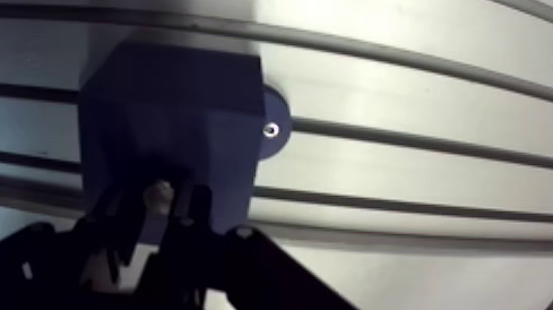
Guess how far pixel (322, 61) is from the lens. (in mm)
226
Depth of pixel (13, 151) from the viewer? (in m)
0.241
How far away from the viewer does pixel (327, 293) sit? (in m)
0.106
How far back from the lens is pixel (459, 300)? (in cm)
32.9
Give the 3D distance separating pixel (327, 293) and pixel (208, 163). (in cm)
8.2
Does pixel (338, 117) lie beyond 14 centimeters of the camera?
yes
